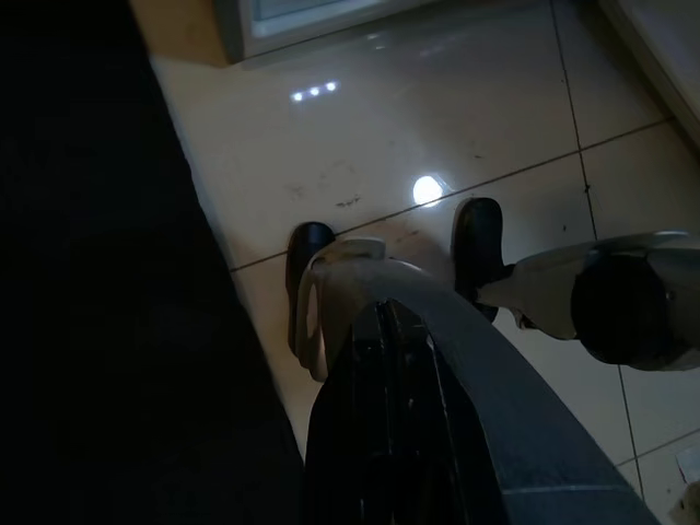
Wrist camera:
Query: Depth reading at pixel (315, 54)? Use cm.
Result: 57.4
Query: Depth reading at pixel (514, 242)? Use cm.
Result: 66.6
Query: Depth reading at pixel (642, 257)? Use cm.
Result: 33.7
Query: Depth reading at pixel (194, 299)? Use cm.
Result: 57.3
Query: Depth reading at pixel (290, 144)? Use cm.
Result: 58.6
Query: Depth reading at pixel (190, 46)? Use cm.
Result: 54.2
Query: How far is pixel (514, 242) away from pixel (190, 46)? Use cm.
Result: 52.3
